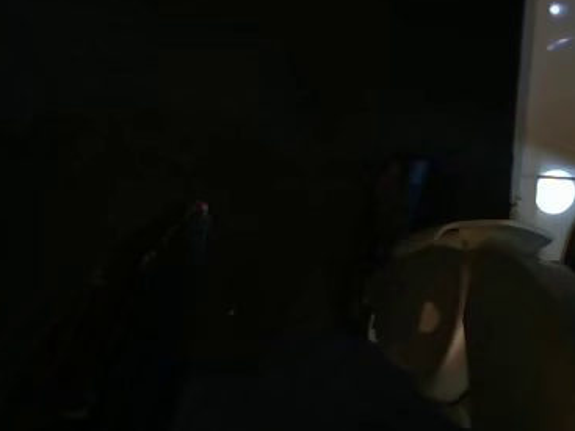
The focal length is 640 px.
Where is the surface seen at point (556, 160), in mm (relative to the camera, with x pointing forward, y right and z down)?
(618, 274, -55)

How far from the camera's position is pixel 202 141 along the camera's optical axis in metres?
0.619

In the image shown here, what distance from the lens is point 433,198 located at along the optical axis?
0.623 m

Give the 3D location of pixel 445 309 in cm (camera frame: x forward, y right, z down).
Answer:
(30.4, 7.7, 4.5)

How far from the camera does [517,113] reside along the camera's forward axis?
61.3 centimetres

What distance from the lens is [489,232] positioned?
1.047 feet

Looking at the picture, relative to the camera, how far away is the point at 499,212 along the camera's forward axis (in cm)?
62.9

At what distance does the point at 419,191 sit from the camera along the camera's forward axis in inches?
24.43

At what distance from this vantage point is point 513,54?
2.024 feet

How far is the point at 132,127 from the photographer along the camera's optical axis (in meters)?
0.617

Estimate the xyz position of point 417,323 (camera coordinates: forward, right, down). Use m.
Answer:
(0.329, 0.068, 0.056)

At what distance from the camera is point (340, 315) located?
642mm
